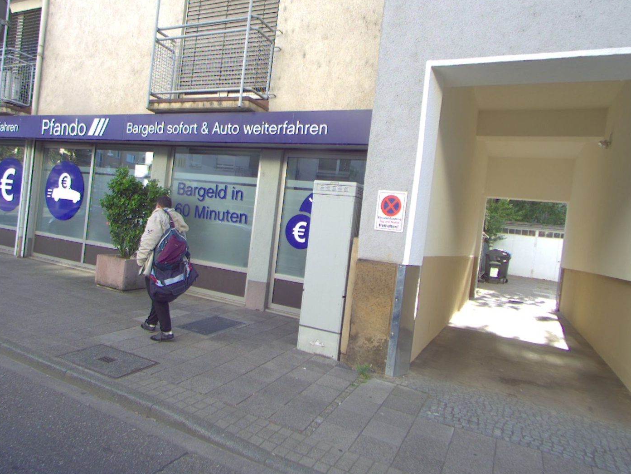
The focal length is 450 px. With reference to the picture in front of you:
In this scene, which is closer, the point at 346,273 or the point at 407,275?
the point at 407,275

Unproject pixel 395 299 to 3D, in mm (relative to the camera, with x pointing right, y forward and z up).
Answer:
(796, 4625, -605)

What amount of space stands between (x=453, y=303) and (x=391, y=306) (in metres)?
4.78

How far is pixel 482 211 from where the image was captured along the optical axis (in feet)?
46.9

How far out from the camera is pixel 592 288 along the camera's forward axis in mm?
8951

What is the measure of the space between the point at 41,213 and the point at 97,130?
2.87 m

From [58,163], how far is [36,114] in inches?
42.2

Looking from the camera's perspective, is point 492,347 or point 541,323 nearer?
point 492,347

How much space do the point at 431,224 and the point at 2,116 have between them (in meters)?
8.97

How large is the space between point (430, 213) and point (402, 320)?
1.19 metres

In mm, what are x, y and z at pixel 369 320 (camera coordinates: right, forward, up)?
(549, 4728, -833)

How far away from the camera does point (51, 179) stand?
8997 mm

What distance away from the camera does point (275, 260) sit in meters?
6.88

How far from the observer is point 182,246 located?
186 inches

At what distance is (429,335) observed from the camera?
639 cm

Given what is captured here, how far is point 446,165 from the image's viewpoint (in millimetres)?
6206

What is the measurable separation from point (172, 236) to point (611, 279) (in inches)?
264

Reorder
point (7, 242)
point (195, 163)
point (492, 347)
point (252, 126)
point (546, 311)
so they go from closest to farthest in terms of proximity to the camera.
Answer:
point (252, 126)
point (492, 347)
point (195, 163)
point (7, 242)
point (546, 311)

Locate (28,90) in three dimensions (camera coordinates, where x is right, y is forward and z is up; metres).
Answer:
(-6.44, 9.51, 3.17)

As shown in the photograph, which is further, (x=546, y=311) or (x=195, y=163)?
(x=546, y=311)

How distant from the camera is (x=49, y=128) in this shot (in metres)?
8.23

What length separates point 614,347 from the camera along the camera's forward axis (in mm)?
6676

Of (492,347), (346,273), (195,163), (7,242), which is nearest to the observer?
(346,273)
